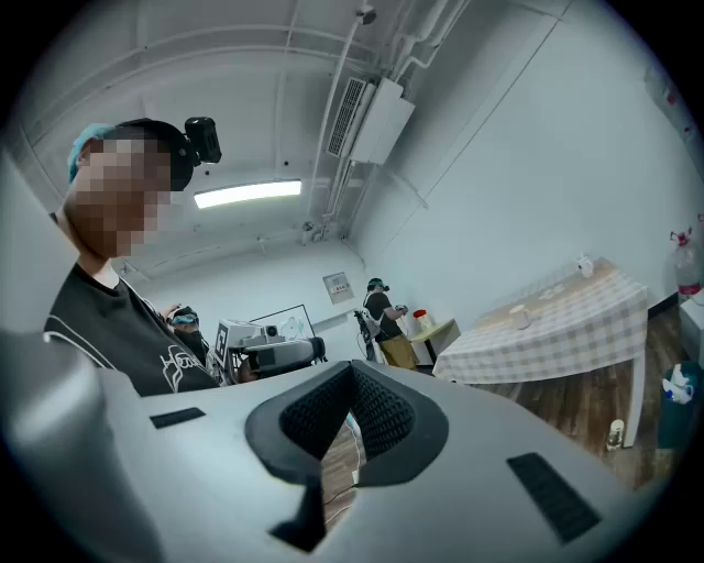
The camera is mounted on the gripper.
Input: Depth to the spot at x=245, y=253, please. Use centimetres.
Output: ~259.5 centimetres.
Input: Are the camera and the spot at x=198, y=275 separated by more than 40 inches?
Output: Yes.
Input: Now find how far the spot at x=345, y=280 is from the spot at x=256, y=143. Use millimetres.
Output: ~2444 millimetres.
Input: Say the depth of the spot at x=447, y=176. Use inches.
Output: ~54.2 inches.
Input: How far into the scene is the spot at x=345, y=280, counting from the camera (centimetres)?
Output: ~300.3 centimetres.
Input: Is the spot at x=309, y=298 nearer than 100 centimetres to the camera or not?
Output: No.
